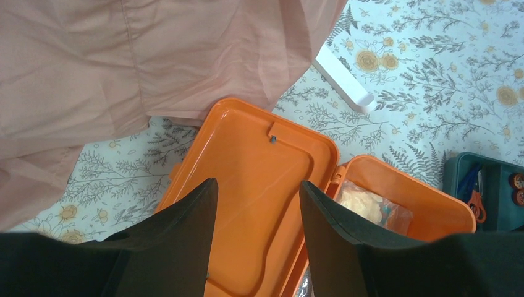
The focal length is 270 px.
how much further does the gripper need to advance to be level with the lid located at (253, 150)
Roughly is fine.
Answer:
13 cm
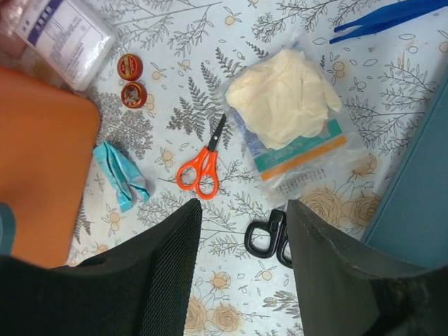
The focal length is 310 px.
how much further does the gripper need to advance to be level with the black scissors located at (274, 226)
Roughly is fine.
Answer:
6 cm
